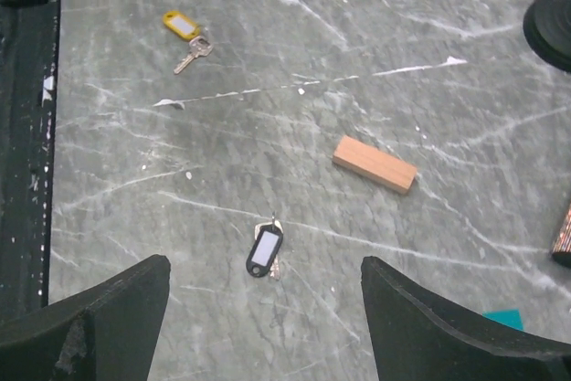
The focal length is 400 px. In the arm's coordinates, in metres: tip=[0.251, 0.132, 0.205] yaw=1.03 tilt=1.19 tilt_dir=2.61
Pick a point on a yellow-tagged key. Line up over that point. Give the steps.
Yellow-tagged key: pixel (177, 22)
Spot straight below the gripper: (277, 312)
Gap right in the picture ~ -0.112 m
Gap up in the picture ~ 0.311 m
Picture right, in the arm's axes = (cos(yaw), sin(yaw)) = (cos(1.03), sin(1.03)) = (0.515, 0.857)
Picture up, in the arm's axes = (-sin(yaw), cos(yaw)) = (-0.857, 0.515)
Move = gap right * picture right + gap up * picture up = -0.112 * (0.515, 0.857) + 0.311 * (-0.857, 0.515) = (-0.324, 0.064) m
Goal = tip + move = (0.251, 0.132) + (-0.324, 0.064) = (-0.073, 0.196) m
Length of the move = sqrt((-0.324)**2 + 0.064**2) = 0.330 m
Already lined up (within 0.02 m)? 0.330 >= 0.02, so no
